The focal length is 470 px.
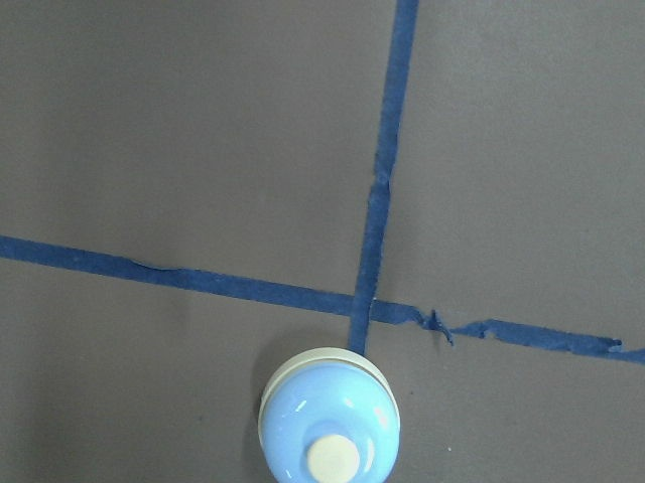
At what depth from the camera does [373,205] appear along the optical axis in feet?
0.723

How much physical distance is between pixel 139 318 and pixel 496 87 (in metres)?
0.199

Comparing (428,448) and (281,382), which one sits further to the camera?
(428,448)

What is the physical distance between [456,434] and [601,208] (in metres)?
0.128

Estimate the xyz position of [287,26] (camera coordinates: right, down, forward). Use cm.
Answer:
(-1.6, -10.0, 21.6)

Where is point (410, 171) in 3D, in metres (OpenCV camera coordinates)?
(0.041, -0.034, 0.220)

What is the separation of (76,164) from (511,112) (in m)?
0.204

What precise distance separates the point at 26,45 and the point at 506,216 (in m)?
0.236

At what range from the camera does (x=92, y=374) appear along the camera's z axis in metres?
0.222

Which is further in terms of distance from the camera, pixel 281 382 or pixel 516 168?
pixel 516 168

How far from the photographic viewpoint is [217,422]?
8.81 inches

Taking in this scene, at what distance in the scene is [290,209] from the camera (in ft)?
0.721

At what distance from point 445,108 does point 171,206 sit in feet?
0.446

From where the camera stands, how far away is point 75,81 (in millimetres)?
215

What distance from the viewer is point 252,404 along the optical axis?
22.4 centimetres

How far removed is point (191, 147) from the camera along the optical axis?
21.8 centimetres

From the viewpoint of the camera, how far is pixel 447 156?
0.721ft

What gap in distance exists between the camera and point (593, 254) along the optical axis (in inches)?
8.78

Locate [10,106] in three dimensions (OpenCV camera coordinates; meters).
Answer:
(-0.144, -0.064, 0.215)

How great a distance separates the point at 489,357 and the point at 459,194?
0.260 feet

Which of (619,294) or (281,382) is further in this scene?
(619,294)
